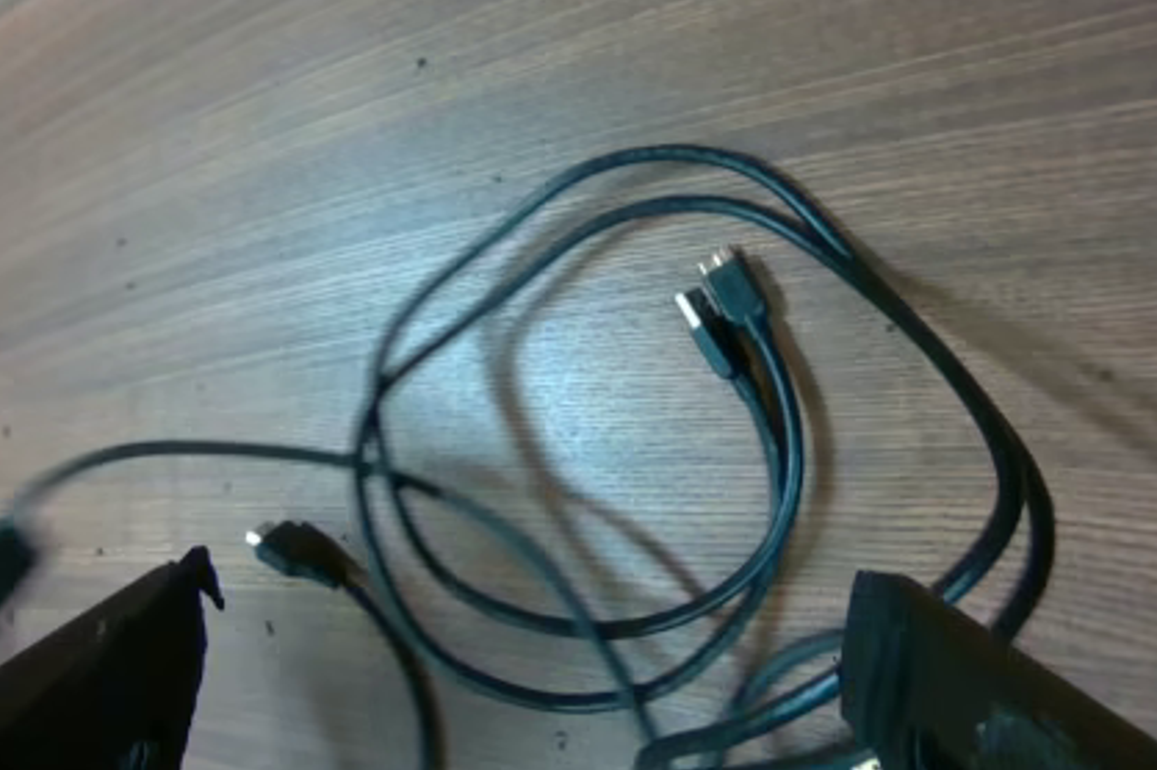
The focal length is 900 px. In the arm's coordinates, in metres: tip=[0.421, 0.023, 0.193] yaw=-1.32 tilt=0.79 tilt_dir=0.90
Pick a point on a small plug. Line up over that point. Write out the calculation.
Small plug: pixel (297, 549)
Spot straight below the gripper: (899, 505)
Error right in the picture ~ -0.251 m
Error up in the picture ~ -0.028 m
Picture right, in the arm's axes = (cos(yaw), sin(yaw)) = (cos(-1.32), sin(-1.32)) = (0.248, -0.969)
Picture up, in the arm's axes = (-sin(yaw), cos(yaw)) = (0.969, 0.248)
Move = error right * picture right + error up * picture up = -0.251 * (0.248, -0.969) + (-0.028) * (0.969, 0.248) = (-0.089, 0.236) m
Target = tip + move = (0.421, 0.023) + (-0.089, 0.236) = (0.332, 0.259) m
Distance to move = sqrt((-0.089)**2 + 0.236**2) = 0.252 m
Lined up before the move (within 0.02 m)? 0.252 >= 0.02, so no
